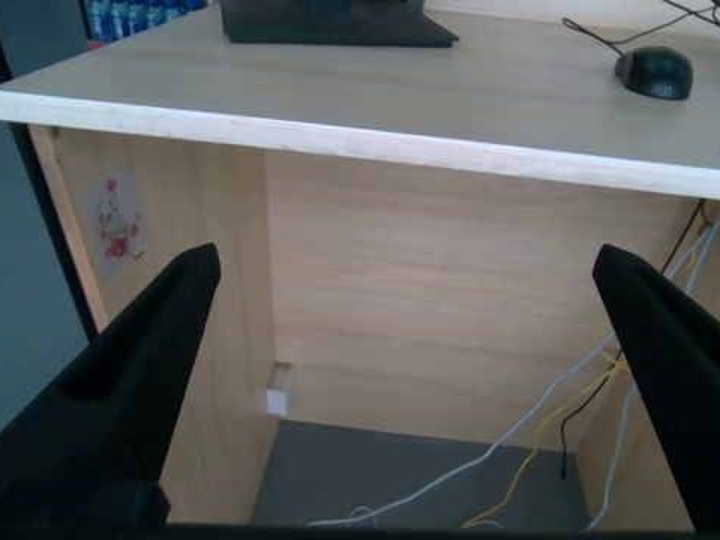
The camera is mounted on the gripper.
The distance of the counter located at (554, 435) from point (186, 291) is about 123 cm.
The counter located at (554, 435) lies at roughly 116 cm from the camera.
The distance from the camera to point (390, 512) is 108 cm.
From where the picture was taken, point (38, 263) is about 152 cm away.
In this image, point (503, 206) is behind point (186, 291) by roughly 72 cm.
